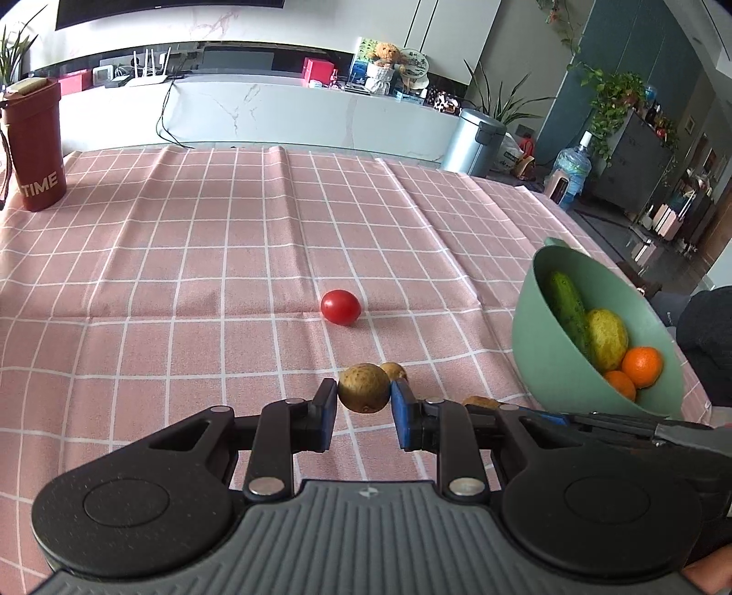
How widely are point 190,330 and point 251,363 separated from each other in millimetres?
53

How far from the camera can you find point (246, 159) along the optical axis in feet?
1.40

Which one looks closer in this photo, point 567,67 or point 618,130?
point 567,67

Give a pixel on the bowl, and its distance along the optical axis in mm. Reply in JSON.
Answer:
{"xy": [535, 321], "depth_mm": 225}

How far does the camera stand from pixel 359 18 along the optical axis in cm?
128.2

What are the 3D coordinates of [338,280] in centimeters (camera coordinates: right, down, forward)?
(-2.5, -2.2, 29.3)

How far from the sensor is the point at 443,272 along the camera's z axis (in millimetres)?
347

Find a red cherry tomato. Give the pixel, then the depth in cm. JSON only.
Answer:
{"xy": [340, 307], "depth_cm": 24.9}

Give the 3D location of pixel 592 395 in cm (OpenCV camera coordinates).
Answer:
(15.0, 6.0, 18.6)

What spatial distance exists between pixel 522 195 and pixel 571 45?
213.5cm

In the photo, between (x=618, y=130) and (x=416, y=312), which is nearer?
(x=416, y=312)

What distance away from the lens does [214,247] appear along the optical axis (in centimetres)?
28.6

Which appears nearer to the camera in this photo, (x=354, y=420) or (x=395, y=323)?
(x=354, y=420)

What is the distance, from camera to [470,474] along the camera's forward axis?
63mm

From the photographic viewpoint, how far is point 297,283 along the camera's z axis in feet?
0.91

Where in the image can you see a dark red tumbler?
(35, 144)

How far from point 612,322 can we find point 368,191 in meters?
0.33

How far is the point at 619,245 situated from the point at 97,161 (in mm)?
2783

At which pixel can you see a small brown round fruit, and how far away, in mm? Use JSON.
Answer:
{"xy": [364, 388], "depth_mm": 140}

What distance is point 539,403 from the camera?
0.25 m

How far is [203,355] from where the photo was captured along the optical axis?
0.21 m
